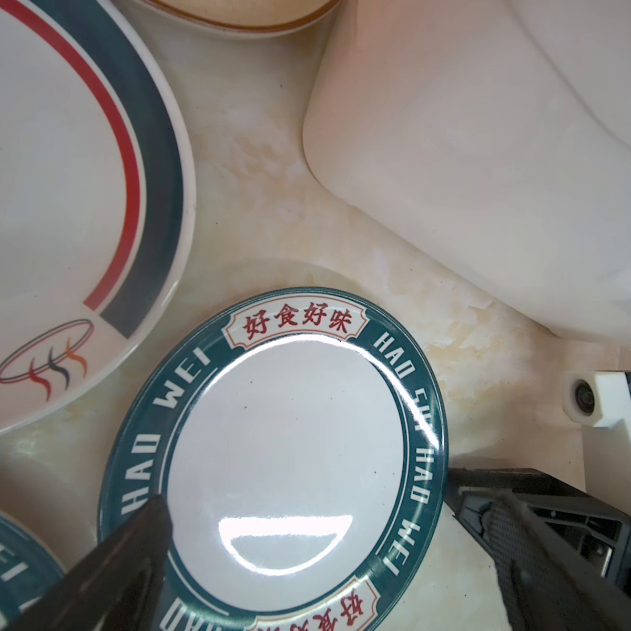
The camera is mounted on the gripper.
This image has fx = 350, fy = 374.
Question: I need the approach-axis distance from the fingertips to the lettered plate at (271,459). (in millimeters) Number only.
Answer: 69

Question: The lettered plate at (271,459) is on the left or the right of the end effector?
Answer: left

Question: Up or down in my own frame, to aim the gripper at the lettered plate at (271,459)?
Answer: down

